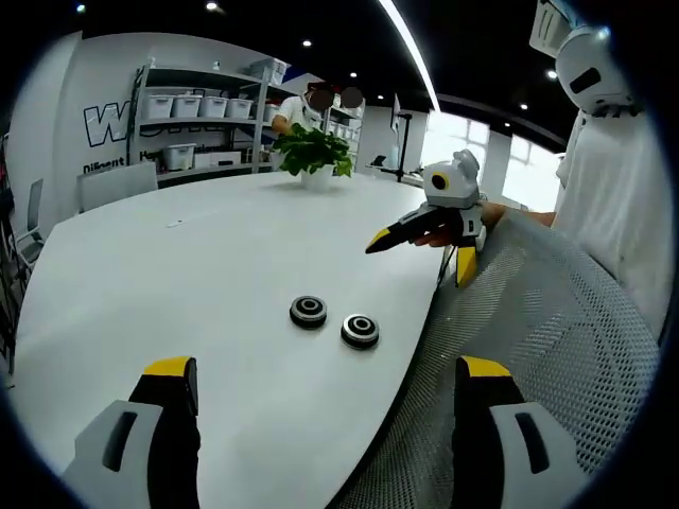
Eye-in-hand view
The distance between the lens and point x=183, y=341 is 19.6 centimetres.
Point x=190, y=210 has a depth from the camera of 58.5 centimetres.
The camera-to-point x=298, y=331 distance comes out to 24.6 centimetres.
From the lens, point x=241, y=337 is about 22.2 centimetres away.
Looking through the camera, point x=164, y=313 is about 22.4 centimetres away.
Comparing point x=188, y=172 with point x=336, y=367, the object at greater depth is point x=188, y=172.
